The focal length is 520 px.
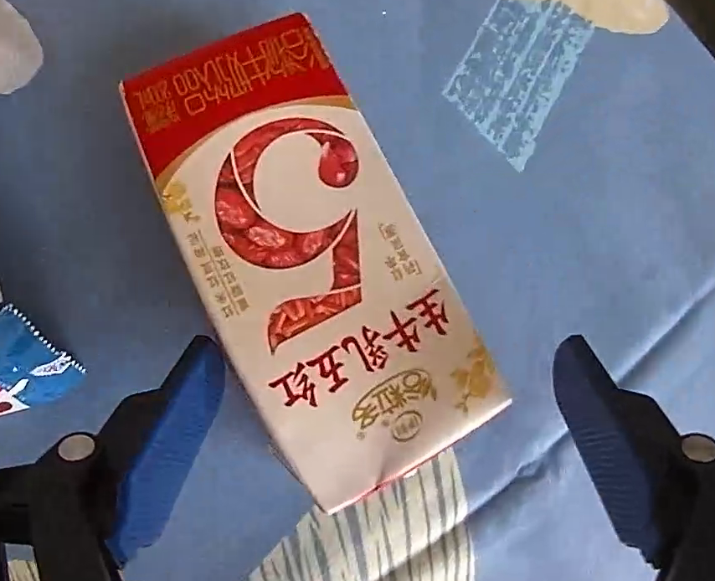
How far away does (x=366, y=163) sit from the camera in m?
0.12

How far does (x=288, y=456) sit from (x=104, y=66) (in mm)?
135

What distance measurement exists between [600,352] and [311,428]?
101mm

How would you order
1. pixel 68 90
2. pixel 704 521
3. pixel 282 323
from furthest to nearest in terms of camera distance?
pixel 68 90 → pixel 282 323 → pixel 704 521

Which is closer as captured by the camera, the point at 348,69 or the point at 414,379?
the point at 414,379

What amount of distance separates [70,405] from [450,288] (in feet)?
0.37

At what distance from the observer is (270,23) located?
0.12 m

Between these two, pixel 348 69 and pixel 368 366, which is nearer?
pixel 368 366

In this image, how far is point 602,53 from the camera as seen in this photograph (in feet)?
0.51

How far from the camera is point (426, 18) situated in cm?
16.0

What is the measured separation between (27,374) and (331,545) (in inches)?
3.75

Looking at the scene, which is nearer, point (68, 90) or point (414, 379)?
point (414, 379)

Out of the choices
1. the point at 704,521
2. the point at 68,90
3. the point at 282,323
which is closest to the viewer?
the point at 704,521

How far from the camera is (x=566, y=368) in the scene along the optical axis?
10.3cm

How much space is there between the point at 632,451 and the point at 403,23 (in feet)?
0.49

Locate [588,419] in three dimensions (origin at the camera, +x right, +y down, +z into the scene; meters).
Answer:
(0.045, 0.027, 0.092)

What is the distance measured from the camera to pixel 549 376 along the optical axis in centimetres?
15.3

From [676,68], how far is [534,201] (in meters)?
0.08

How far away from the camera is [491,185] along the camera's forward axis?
0.16m

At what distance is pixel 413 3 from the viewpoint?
159mm

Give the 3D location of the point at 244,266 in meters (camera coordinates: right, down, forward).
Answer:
(-0.025, -0.005, 0.110)

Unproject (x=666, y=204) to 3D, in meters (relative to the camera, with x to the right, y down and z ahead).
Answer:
(0.111, -0.027, 0.159)

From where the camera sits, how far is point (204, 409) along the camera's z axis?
0.10 metres
